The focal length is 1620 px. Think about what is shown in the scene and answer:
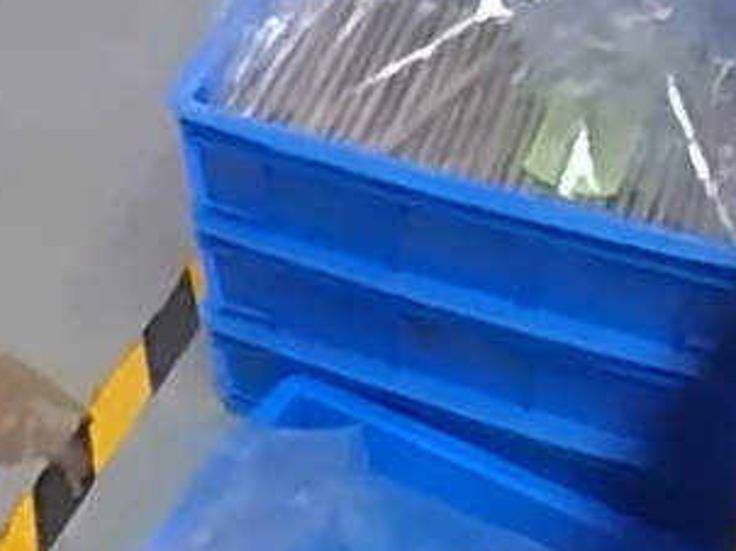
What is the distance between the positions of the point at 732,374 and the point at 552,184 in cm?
15.9

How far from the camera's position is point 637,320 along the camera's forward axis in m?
0.99

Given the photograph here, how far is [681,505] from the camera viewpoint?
1.08 metres

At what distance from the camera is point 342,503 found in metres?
1.10

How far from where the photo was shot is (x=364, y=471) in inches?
43.18

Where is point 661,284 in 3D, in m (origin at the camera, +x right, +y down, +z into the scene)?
(0.173, 0.005, 0.959)

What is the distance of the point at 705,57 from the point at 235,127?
0.29 metres

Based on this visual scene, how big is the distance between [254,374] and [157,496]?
0.12 meters

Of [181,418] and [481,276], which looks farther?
[181,418]

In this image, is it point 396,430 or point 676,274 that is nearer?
point 676,274

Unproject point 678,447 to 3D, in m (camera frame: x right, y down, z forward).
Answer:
(0.200, 0.111, 1.053)

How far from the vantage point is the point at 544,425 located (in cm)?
109.3

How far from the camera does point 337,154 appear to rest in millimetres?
988

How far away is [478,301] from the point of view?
1033 mm

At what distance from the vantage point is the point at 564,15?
1.05 meters

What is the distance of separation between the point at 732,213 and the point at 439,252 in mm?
185

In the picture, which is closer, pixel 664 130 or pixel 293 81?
pixel 664 130

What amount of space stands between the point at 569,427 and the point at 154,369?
35.0 cm

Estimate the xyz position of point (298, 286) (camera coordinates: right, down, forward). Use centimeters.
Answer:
(-4.7, 0.7, 110.1)

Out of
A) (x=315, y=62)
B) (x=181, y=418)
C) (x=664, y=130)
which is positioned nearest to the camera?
(x=664, y=130)

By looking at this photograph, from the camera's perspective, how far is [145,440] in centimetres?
124.0

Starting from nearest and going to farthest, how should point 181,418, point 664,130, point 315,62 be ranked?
point 664,130, point 315,62, point 181,418

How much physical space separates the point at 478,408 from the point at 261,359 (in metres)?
0.17
